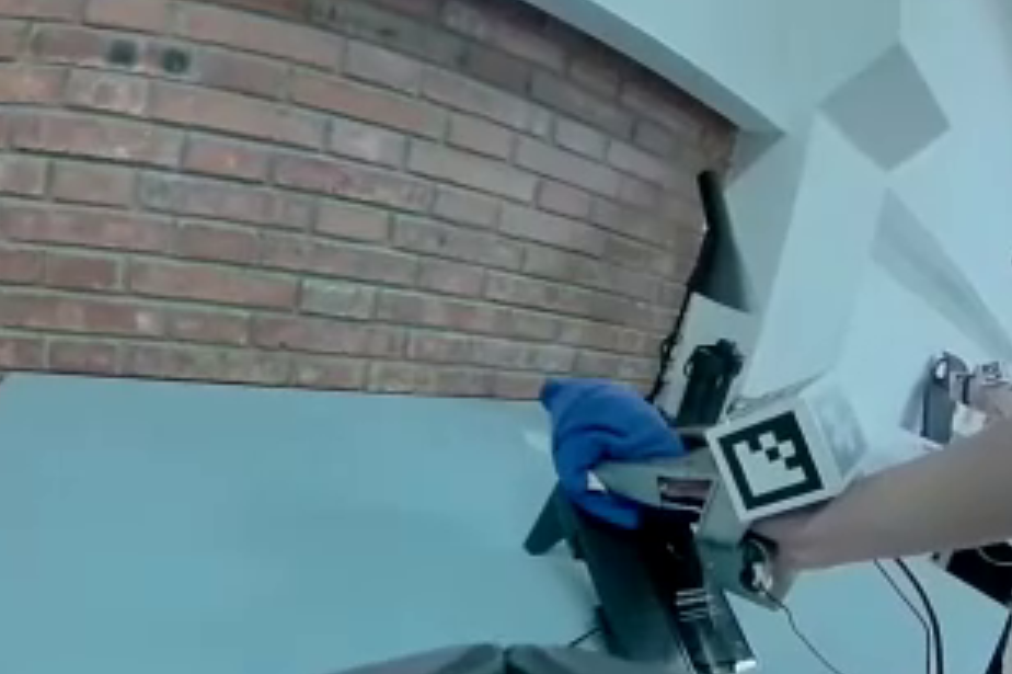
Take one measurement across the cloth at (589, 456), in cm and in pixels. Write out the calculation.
Real size ≈ 10.5 cm
Opposite edges: (561, 501), (632, 390)
Size in the image = √((632 − 561)² + (501 − 390)²) = 132 px
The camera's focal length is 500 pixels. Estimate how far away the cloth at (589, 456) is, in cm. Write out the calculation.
Distance from the camera = focal length × real size ÷ size in the image = 500 × 10.5 ÷ 132 = 39.8 cm
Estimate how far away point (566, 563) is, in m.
0.47
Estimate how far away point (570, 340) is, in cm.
95.9
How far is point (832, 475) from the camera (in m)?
0.26
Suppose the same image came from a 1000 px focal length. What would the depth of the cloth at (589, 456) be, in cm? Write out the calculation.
Distance from the camera = focal length × real size ÷ size in the image = 1000 × 10.5 ÷ 132 = 79.5 cm
